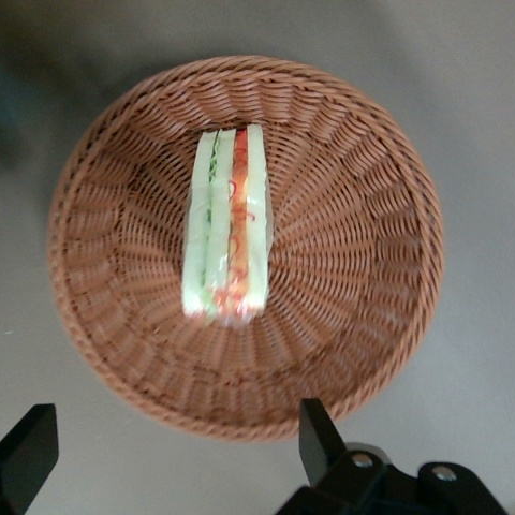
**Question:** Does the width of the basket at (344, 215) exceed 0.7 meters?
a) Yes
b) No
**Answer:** b

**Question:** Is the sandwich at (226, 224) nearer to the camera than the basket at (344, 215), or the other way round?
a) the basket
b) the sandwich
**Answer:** b

